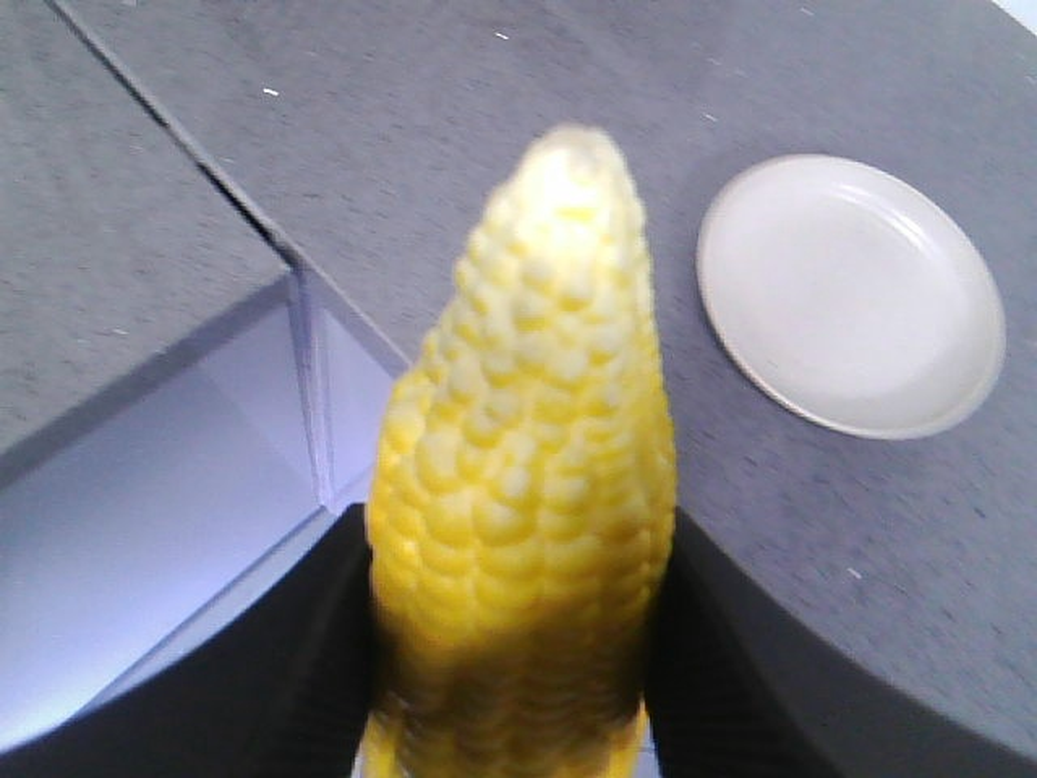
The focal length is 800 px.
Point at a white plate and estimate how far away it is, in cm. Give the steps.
Pixel: (851, 299)
Endpoints: (704, 224), (998, 371)
Size in pixels = sqrt((998 - 704)**2 + (371 - 224)**2) = 329 px
Actual size ~ 20.2 cm
Depth = focal length * actual size / size in pixels = 800 * 20.2 / 329 = 49.1 cm
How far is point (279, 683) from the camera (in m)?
0.071
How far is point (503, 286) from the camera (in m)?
0.084
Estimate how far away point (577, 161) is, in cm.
8.3
